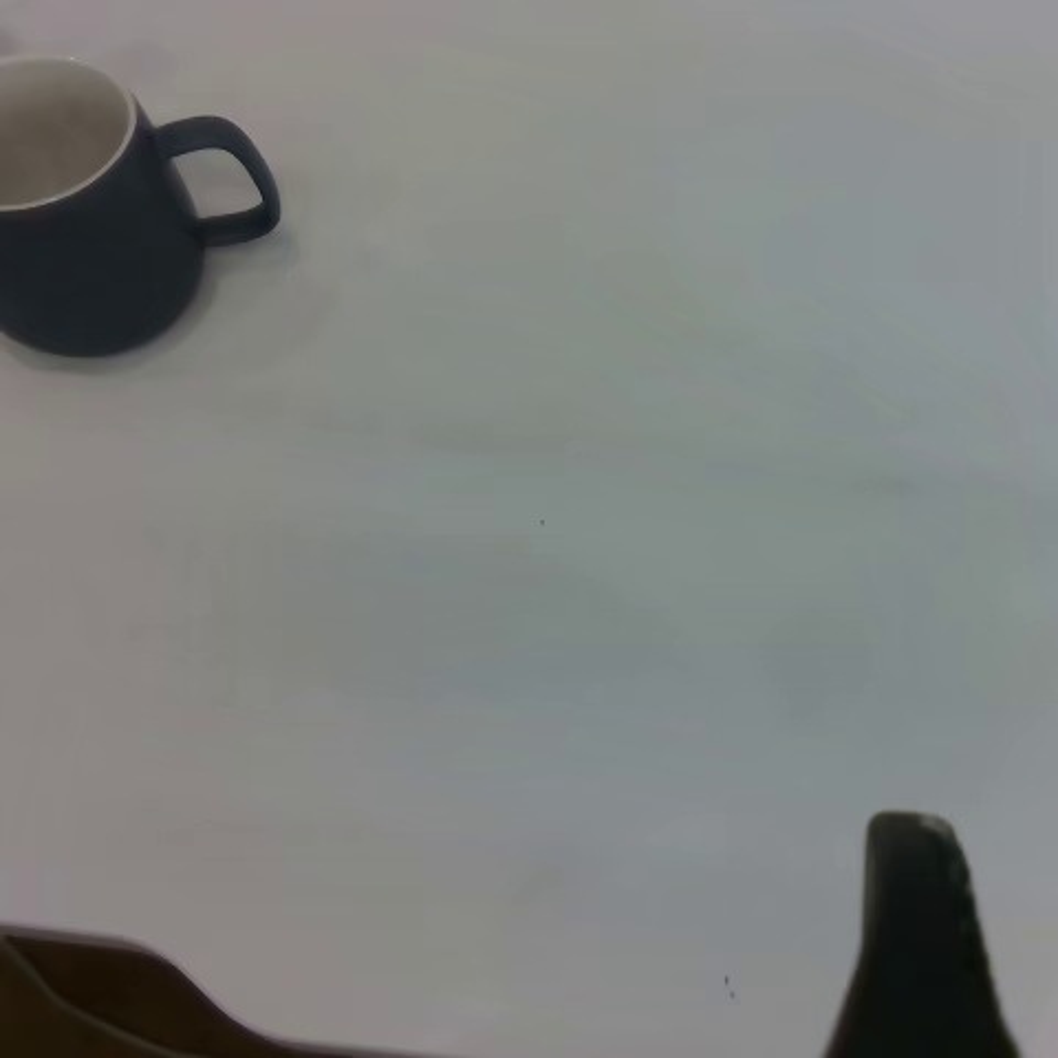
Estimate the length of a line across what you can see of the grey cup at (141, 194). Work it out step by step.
Physical span: about 10.0 cm
Endpoints: (141, 104), (141, 347)
Span in pixels = 347 - 104 = 243 px
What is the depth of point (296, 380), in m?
0.55
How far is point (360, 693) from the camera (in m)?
0.49
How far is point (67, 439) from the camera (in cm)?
53.5
